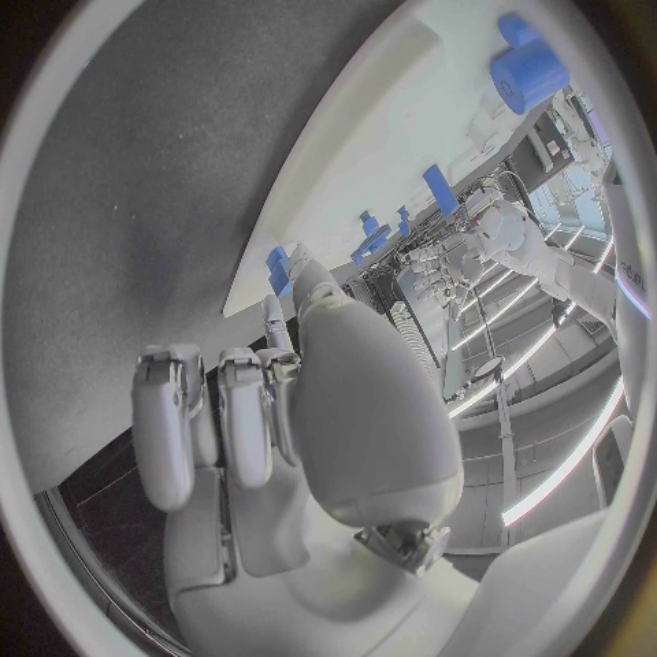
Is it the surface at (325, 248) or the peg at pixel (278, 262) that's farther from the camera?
The surface at (325, 248), by depth.
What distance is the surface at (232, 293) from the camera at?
About 15 cm from the camera.
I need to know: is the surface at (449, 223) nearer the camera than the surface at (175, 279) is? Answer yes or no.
No.
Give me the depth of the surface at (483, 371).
Maybe 68 cm.
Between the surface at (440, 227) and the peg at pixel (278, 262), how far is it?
roughly 76 cm
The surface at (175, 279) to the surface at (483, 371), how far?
Roughly 107 cm in a straight line.
